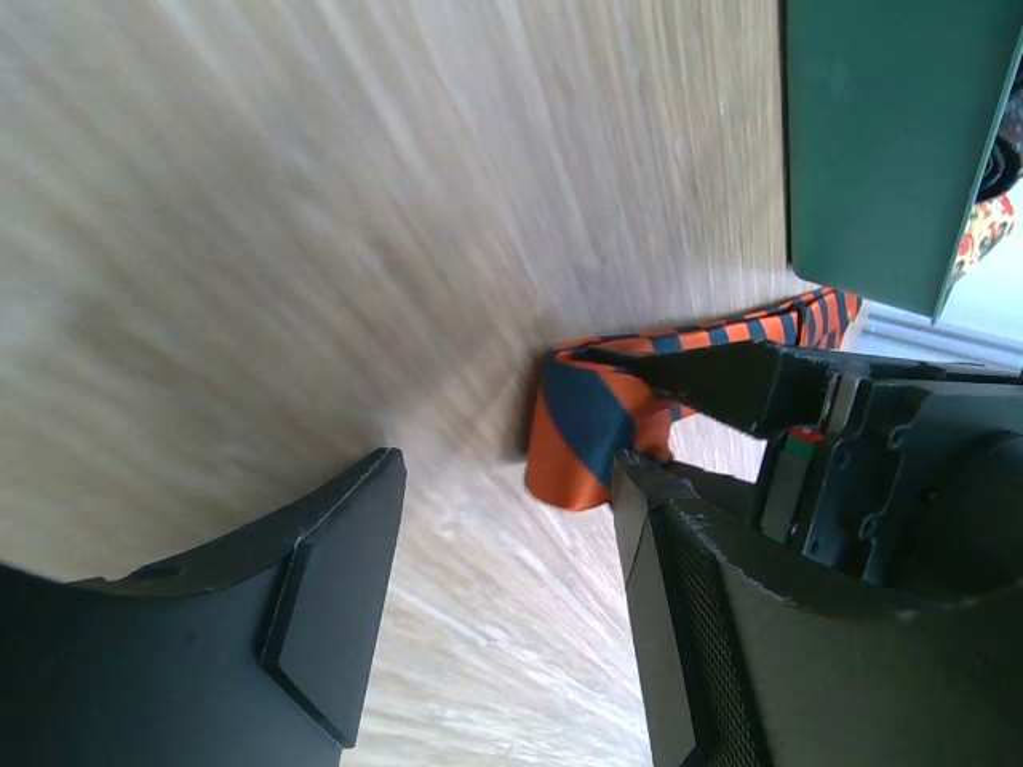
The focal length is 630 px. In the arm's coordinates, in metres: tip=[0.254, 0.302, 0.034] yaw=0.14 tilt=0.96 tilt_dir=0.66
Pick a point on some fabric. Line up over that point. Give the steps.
Fabric: at (595, 411)
Spot straight below the gripper: (436, 428)
Gap right in the picture ~ 0.035 m
Gap up in the picture ~ 0.000 m
Picture right, in the arm's axes = (cos(yaw), sin(yaw)) = (cos(0.14), sin(0.14)) = (0.990, 0.140)
Picture up, in the arm's axes = (-sin(yaw), cos(yaw)) = (-0.140, 0.990)
Move = gap right * picture right + gap up * picture up = 0.035 * (0.990, 0.140) + 0.000 * (-0.140, 0.990) = (0.035, 0.005) m
Target = tip + move = (0.254, 0.302) + (0.035, 0.005) = (0.289, 0.307) m
Length of the move = sqrt(0.035**2 + 0.005**2) = 0.035 m
Already lined up (within 0.02 m)? 0.035 >= 0.02, so no
